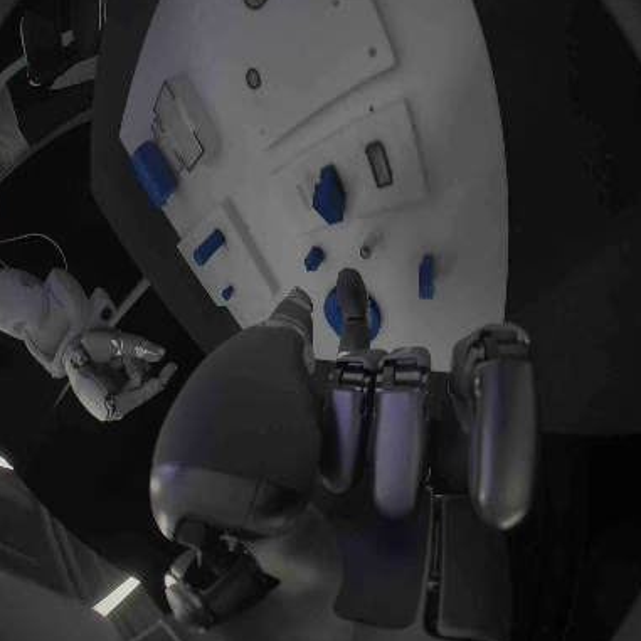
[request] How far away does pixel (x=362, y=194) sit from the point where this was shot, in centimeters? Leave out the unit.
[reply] 15.1
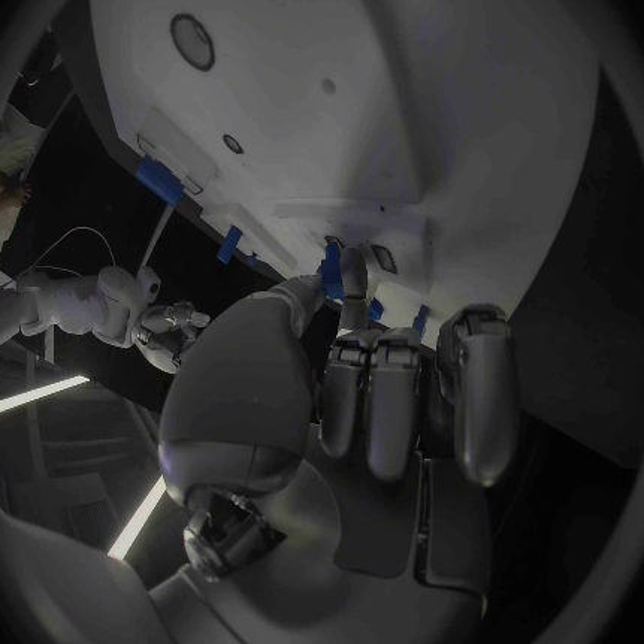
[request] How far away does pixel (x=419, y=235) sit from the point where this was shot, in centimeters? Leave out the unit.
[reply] 8.1
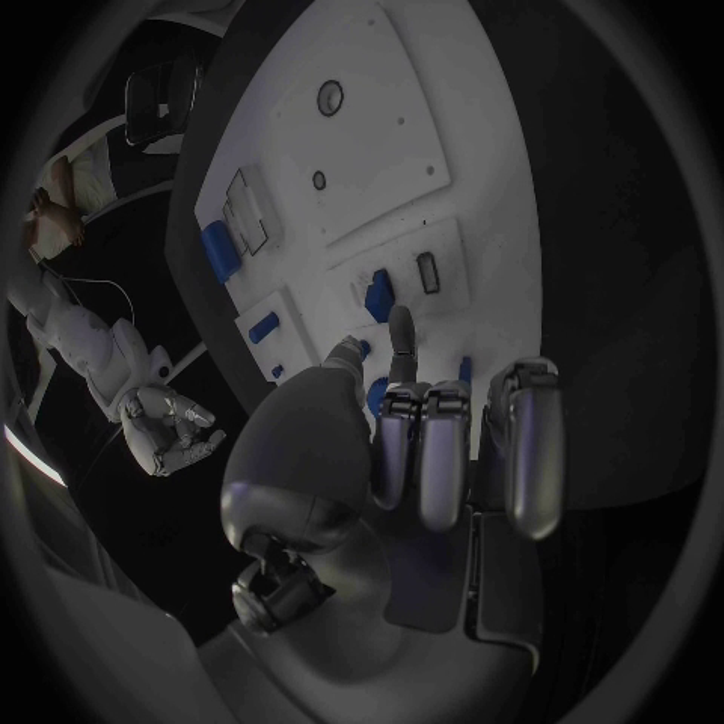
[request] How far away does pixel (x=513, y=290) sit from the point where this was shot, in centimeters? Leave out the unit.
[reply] 11.7
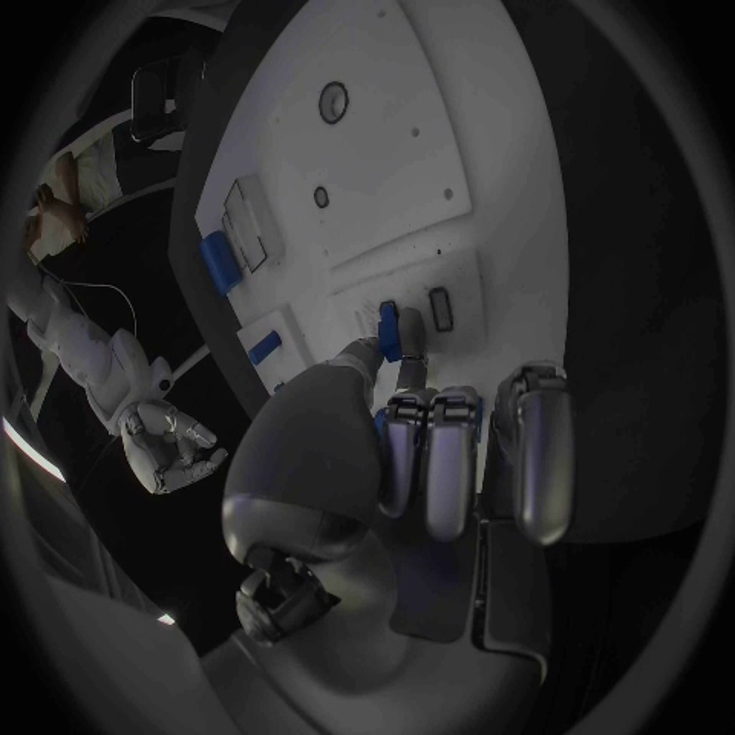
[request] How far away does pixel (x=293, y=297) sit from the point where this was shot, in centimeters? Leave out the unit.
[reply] 20.0
